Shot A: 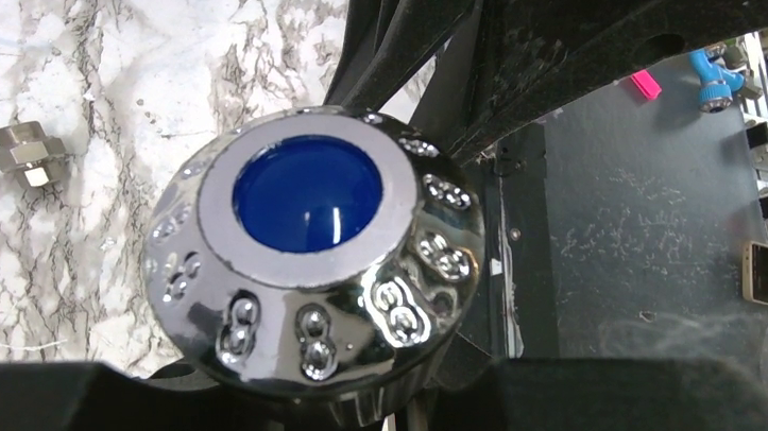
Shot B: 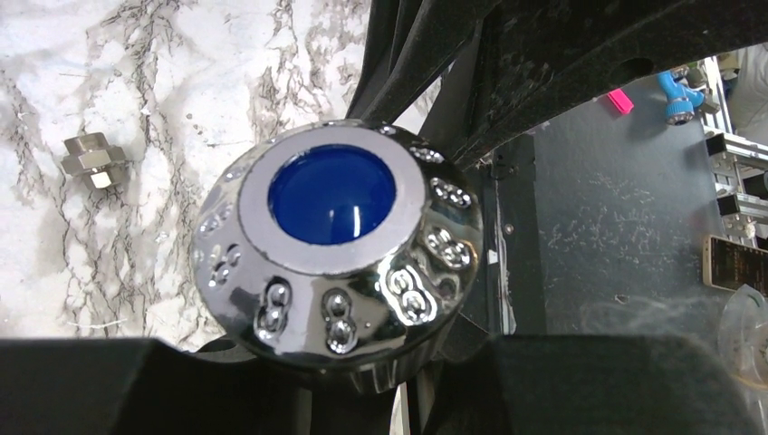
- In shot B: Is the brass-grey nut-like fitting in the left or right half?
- left
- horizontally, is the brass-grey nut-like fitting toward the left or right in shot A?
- left
